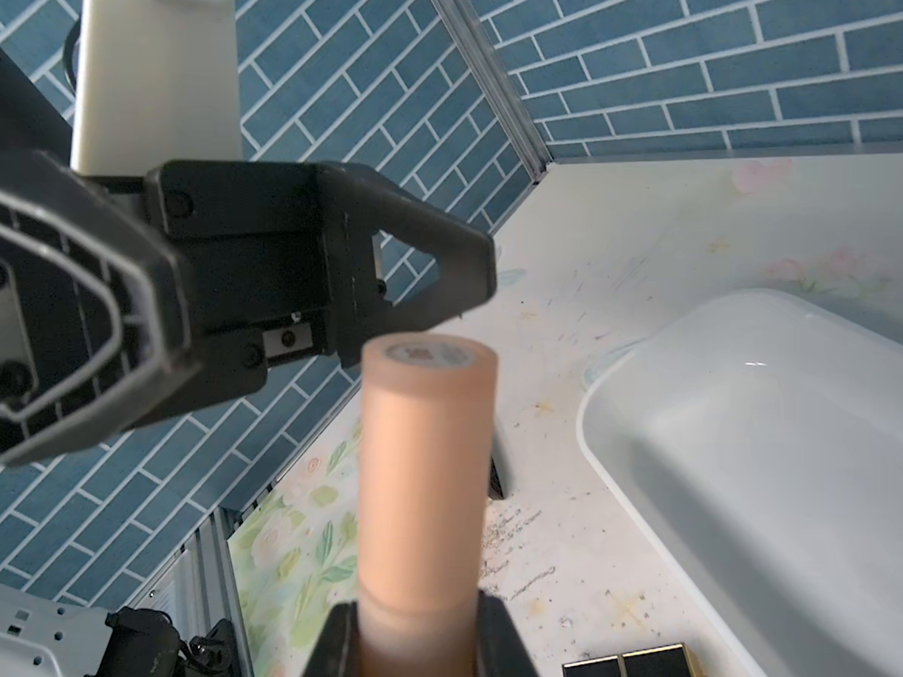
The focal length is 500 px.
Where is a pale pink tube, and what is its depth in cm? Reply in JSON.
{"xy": [400, 576], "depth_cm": 7.5}
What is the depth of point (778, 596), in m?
0.286
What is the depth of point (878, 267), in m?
0.374
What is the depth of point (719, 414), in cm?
37.3
